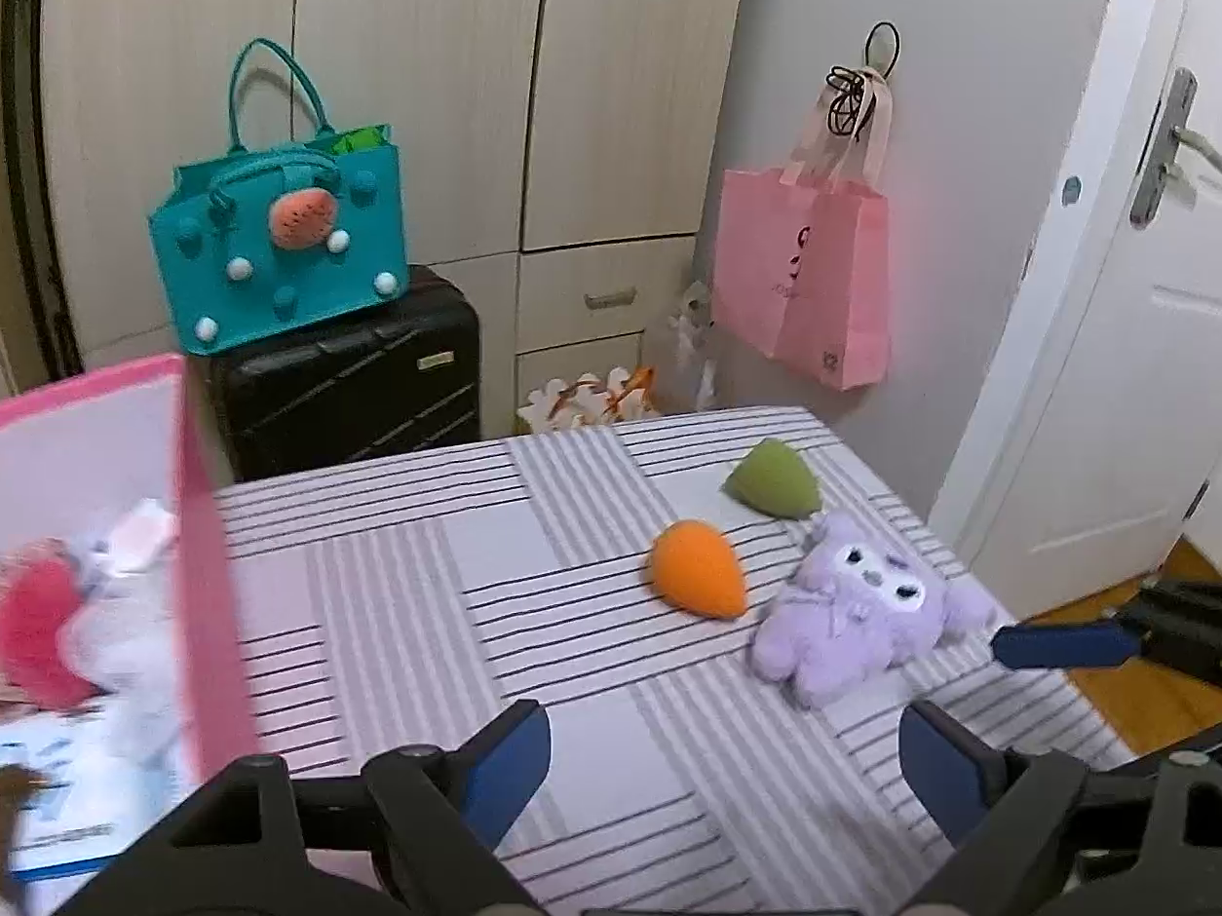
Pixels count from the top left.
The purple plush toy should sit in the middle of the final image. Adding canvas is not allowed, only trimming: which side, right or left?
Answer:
Left.
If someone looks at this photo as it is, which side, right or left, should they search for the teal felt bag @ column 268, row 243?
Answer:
Left.
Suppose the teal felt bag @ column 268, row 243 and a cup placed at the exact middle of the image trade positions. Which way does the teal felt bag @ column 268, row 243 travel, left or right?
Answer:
Right.
